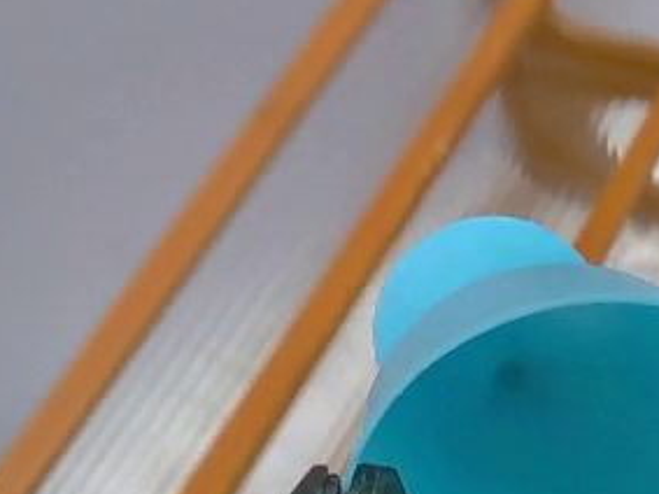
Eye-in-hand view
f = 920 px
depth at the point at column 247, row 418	362 millimetres
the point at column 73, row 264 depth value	663 millimetres
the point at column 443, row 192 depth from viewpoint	709 millimetres
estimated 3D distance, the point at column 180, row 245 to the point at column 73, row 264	262 millimetres
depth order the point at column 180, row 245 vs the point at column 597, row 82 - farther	The point at column 597, row 82
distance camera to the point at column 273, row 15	595 millimetres
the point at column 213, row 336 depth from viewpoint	743 millimetres
